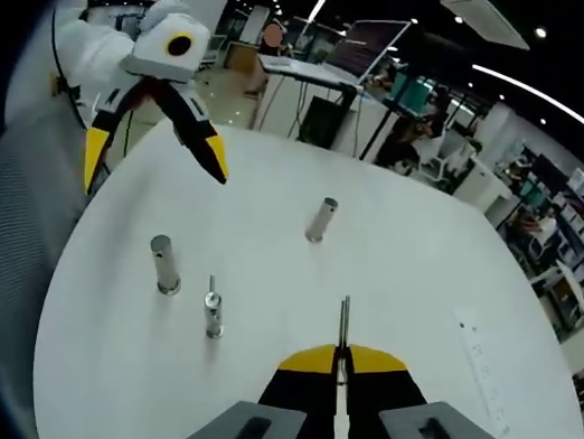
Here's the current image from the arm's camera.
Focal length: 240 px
**Question:** Distance of the surface at (365,185) from the lens? No need to be exact.
**Answer:** approximately 52 cm

**Question:** Distance of the surface at (257,173) from the lens? No need to be exact.
**Answer:** approximately 42 cm

**Question:** Distance of the surface at (212,160) from the lens? No need to be exact.
**Answer:** approximately 21 cm

